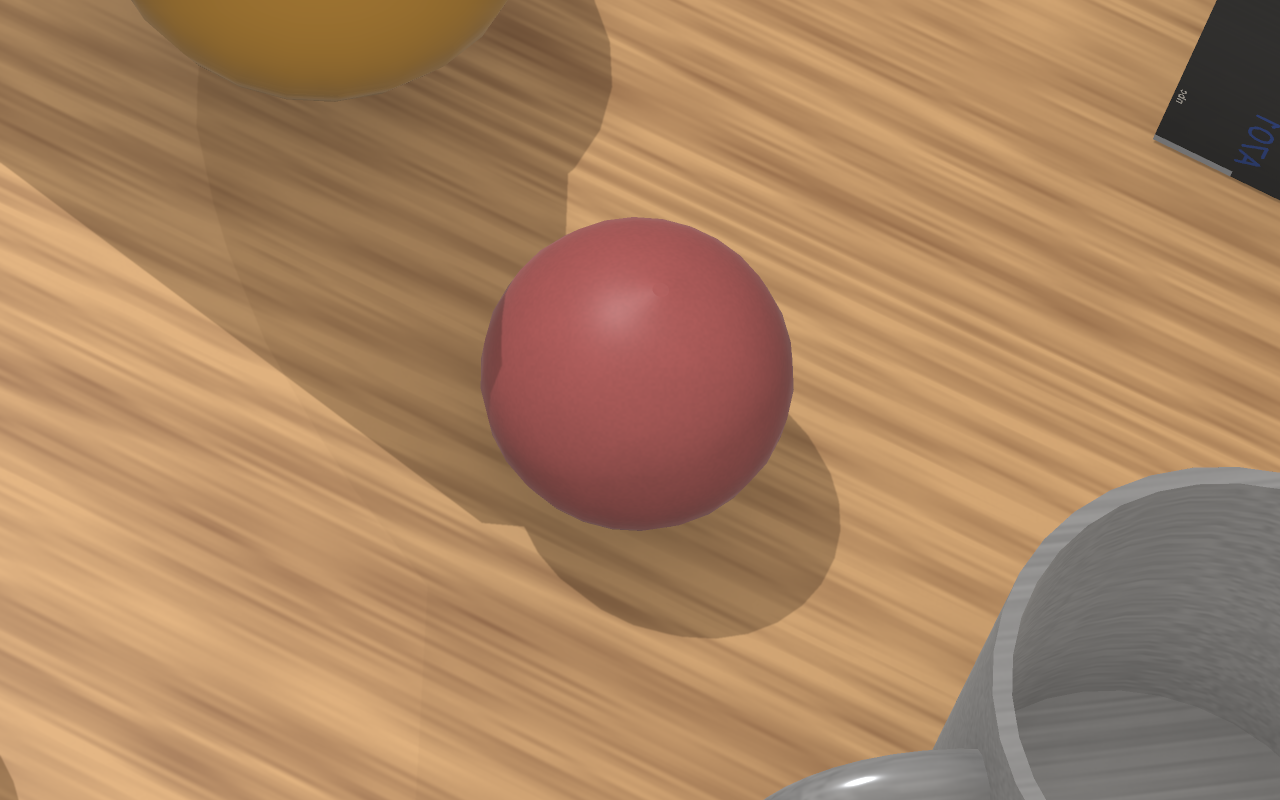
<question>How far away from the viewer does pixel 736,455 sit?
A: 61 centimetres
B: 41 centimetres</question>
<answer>A</answer>
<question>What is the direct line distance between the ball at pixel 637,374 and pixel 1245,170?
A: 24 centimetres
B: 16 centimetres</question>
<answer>B</answer>
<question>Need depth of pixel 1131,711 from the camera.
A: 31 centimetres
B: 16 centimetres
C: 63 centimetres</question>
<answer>C</answer>
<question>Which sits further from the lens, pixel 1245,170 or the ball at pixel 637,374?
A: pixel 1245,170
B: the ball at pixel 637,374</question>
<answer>A</answer>
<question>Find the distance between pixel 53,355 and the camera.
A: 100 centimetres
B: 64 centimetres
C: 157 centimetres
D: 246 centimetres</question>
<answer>B</answer>
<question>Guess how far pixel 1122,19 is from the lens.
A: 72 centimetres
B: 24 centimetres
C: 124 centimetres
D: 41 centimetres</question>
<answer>A</answer>
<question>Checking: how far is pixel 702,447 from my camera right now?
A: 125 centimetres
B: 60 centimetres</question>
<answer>B</answer>
